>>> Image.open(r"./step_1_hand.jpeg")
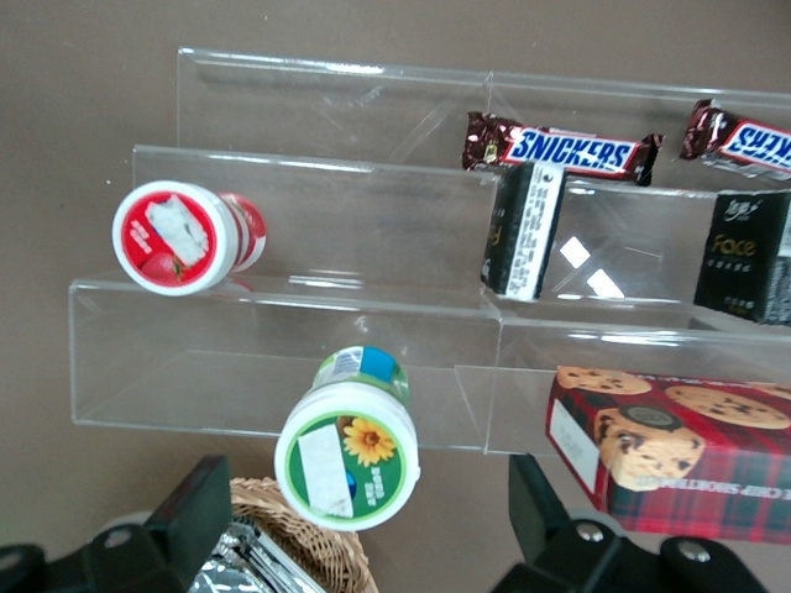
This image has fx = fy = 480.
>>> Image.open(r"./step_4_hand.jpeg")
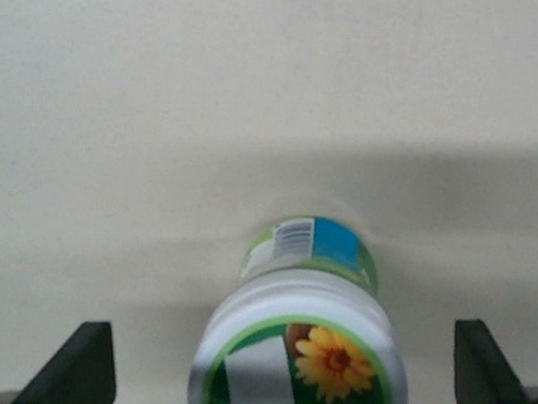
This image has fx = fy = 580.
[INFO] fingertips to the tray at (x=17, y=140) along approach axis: 66 mm
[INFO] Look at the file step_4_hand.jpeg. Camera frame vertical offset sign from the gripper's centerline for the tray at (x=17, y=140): Up
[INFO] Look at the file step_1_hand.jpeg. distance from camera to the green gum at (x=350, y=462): 178 mm
